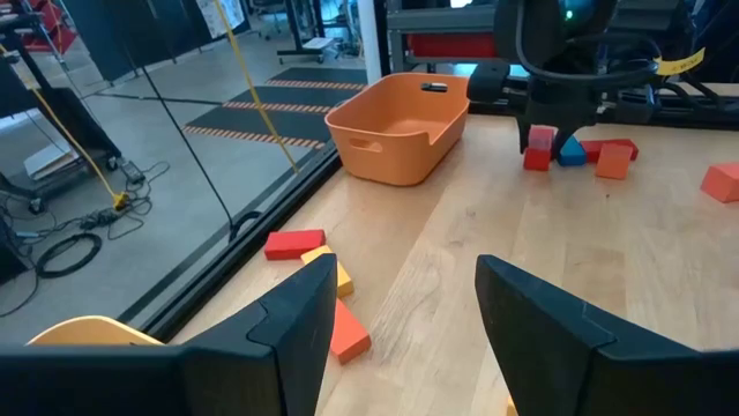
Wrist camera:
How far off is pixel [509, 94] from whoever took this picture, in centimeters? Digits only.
41.3
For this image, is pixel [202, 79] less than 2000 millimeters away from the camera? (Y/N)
N
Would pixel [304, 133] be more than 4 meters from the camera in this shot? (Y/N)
N
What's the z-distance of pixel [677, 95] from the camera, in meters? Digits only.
0.525
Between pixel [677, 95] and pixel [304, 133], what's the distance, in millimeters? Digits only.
2304
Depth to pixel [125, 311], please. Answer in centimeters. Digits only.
148.4
